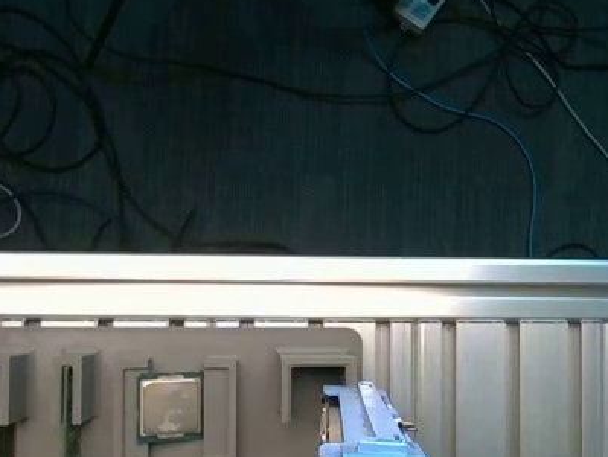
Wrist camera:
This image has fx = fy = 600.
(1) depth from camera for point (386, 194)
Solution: Approximately 1215 millimeters.
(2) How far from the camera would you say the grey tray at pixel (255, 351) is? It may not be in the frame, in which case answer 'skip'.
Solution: Approximately 338 millimeters.
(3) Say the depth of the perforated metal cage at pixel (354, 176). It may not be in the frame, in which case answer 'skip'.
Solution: skip
